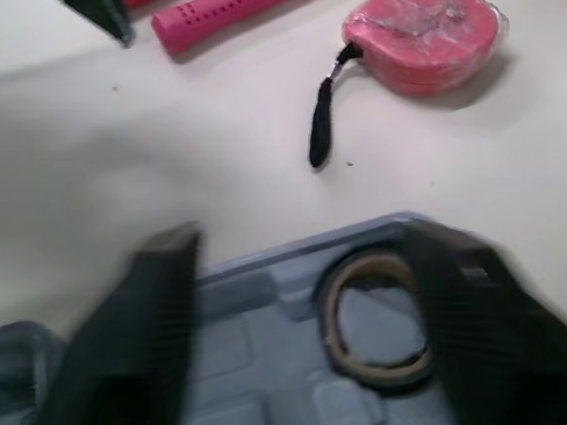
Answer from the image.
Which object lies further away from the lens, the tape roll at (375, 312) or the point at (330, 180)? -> point at (330, 180)
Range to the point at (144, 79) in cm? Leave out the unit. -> 21.1
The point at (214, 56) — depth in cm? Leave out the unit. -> 21.4
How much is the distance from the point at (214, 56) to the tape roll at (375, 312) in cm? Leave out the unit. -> 14.2
